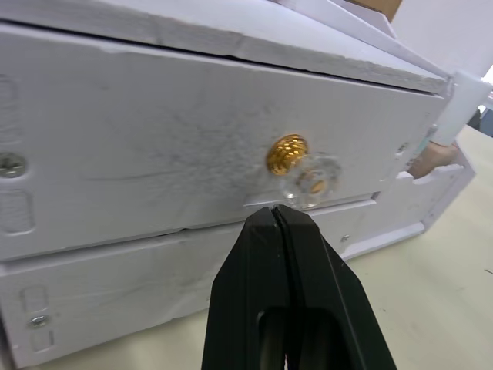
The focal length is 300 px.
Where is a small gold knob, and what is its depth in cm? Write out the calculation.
Location: (285, 154)
Edge pixels: (269, 170), (302, 137)
Apparent span = sqrt((302 - 269)^2 + (170 - 137)^2) = 47 px
Physical span ≈ 1.4 cm
Distance from the camera = focal length * physical span / apparent span = 300 * 1.4 / 47 = 8.9 cm
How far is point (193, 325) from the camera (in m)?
0.128
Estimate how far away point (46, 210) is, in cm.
6.7
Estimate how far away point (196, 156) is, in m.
0.078
